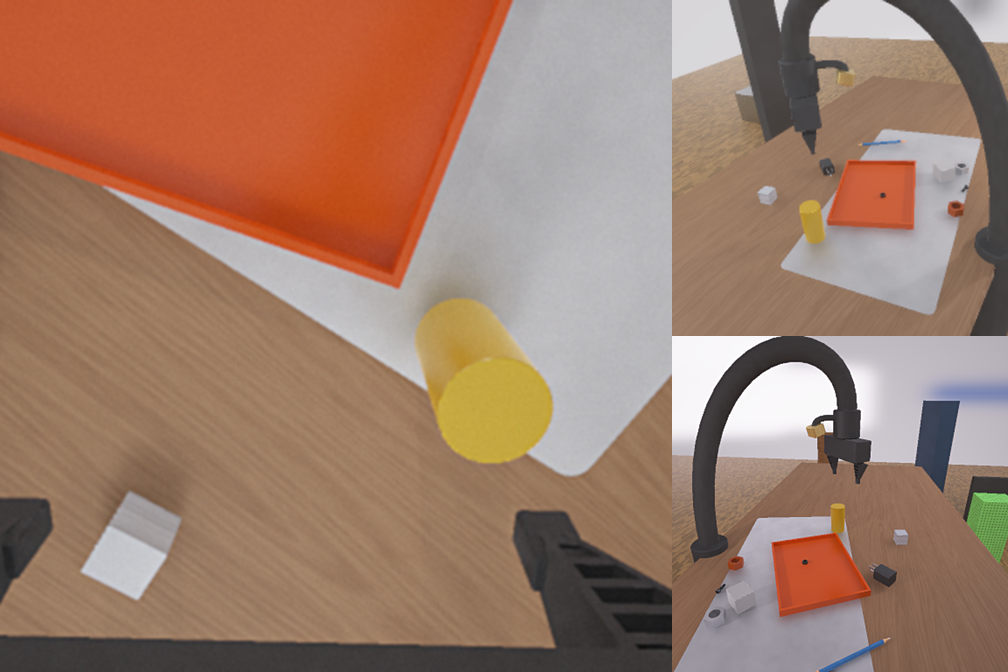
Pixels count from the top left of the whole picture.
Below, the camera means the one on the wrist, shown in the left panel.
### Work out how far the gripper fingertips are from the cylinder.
12.5 cm.

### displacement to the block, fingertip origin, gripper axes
Left by 9.1 cm, down by 12.2 cm, forward by 15.9 cm.

